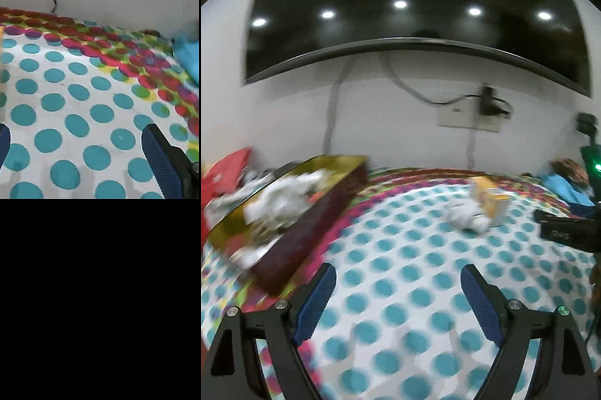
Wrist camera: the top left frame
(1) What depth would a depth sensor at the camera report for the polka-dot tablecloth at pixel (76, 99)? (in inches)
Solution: That's 8 inches.
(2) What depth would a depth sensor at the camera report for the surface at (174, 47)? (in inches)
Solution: That's 14 inches.
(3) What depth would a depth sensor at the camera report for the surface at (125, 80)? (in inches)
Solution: That's 10 inches.
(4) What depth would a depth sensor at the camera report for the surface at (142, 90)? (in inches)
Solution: That's 10 inches.
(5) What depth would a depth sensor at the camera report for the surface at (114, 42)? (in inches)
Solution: That's 13 inches.
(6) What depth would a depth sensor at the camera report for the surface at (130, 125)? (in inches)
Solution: That's 8 inches.
